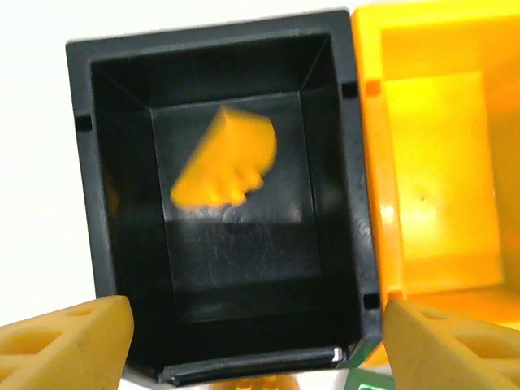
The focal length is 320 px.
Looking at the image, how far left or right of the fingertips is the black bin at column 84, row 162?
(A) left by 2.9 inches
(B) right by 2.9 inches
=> A
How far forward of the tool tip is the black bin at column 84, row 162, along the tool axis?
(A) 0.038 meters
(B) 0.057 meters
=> B
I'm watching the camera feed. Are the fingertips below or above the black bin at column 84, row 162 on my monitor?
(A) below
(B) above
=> A
